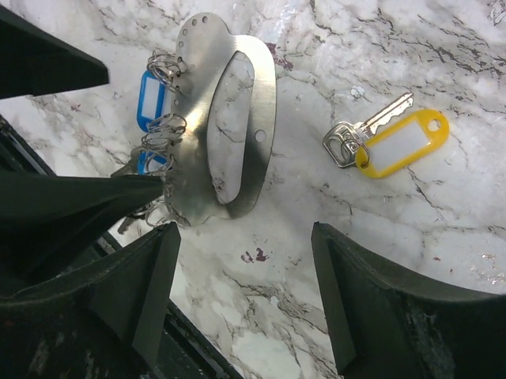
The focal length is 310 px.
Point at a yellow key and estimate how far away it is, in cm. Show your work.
Pixel: (422, 132)
Opposite edges: (392, 125), (412, 162)
Apparent size = √((412 - 392)² + (162 - 125)²) = 42 px
Actual size ≈ 2.2 cm
Depth = focal length · actual size / apparent size = 310 · 2.2 / 42 = 16.2 cm
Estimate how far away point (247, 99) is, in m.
0.205
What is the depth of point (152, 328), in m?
0.115
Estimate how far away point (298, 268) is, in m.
0.205
